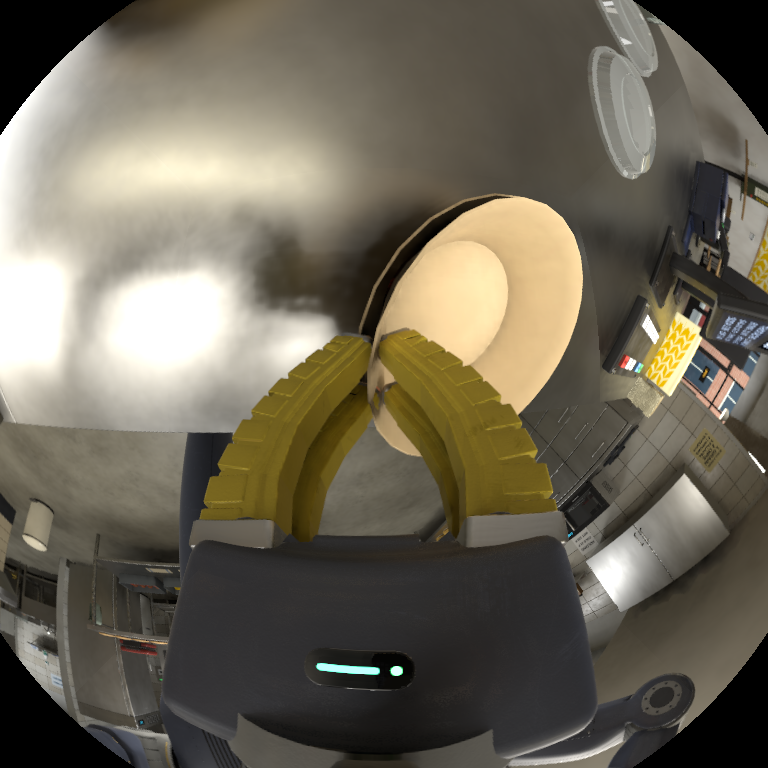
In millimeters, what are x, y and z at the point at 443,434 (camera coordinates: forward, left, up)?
(92, -20, -17)

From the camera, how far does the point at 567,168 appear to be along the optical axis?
16.6 cm

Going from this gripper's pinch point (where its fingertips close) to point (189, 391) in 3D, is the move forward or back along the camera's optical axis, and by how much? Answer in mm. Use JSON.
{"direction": "forward", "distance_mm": 24}

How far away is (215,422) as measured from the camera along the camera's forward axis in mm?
196

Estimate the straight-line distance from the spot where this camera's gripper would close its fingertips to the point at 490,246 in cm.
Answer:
12.7

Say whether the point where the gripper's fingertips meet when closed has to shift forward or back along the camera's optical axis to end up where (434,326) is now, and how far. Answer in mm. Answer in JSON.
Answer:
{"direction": "forward", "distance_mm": 55}

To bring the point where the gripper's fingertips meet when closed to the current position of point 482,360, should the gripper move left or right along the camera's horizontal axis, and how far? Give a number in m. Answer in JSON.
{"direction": "right", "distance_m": 0.094}

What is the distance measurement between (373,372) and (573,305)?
0.588 ft

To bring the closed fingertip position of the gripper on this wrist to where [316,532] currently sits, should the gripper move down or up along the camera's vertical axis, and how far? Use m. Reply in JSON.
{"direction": "down", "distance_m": 0.065}

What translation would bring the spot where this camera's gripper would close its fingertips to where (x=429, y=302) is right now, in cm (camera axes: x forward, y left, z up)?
(4.0, -3.5, 5.0)

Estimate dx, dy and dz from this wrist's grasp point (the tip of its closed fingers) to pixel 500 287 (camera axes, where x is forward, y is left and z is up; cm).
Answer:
(6.0, -10.0, 7.3)

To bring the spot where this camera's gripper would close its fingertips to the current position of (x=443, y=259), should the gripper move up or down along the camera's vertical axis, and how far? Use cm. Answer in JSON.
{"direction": "up", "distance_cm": 7.7}

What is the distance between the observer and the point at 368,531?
8.651ft

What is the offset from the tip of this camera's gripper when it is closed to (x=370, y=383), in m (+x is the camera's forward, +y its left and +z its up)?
(-0.015, 0.004, -0.007)

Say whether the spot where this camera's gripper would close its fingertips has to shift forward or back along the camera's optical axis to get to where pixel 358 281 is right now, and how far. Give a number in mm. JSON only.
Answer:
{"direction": "forward", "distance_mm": 31}

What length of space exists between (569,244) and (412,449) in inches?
7.20

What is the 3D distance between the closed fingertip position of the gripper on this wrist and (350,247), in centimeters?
8.3

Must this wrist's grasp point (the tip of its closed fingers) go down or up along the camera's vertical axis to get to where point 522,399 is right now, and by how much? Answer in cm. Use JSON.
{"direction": "down", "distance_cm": 2.2}

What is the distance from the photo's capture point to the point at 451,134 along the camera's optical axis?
0.129m

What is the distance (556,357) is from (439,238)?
179mm
